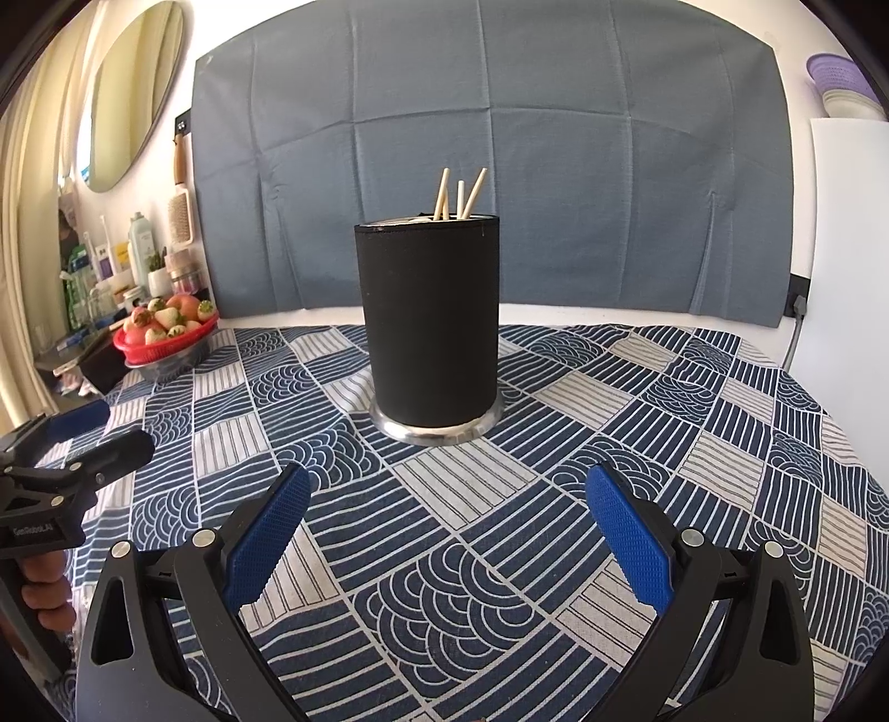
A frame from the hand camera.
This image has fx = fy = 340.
Prompt: Which way along the image's horizontal axis does the red basket at pixel [149, 352] need to go to meet the black holder cup? Reply with left or right.
Response: right

Prompt: Is the gripper opening of 4 centimetres wide enough to fit around the black holder cup?
Response: No

Prompt: How does the black holder cup compare with the red basket at pixel [149, 352] in distance from the camera? Answer farther or closer.
Response: closer

